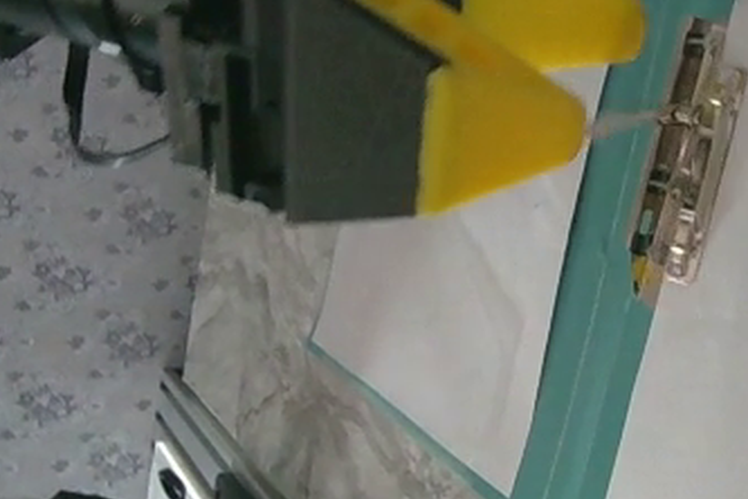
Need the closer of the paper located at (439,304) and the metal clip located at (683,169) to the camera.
The metal clip
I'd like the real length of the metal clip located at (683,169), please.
10cm
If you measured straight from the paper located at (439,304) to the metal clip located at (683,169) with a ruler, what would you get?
16cm
